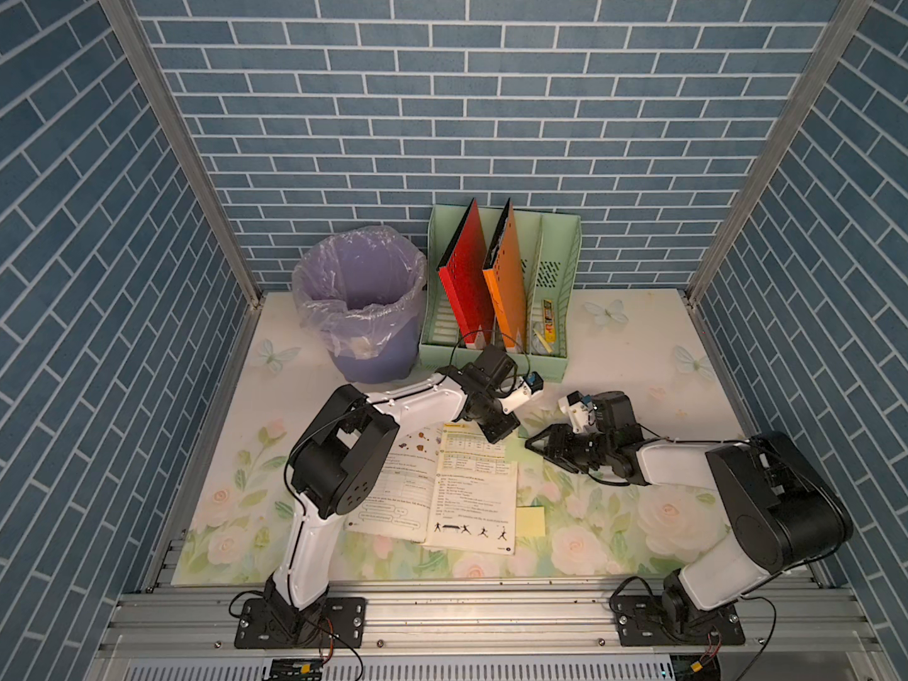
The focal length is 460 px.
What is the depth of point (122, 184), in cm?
78.4
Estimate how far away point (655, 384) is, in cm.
105.0
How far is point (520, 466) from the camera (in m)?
0.922
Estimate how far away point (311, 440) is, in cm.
55.1
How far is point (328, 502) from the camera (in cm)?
52.7
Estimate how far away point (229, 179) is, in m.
1.003
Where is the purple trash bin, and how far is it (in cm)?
(359, 292), 104.0 cm
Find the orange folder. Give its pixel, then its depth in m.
(502, 267), 0.879 m
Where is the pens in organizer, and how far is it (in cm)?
(549, 335), 112.9 cm
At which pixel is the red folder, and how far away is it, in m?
(465, 274), 0.873 m
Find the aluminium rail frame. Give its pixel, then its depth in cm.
(470, 639), 74.1 cm
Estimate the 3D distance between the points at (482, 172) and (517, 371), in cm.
44.7
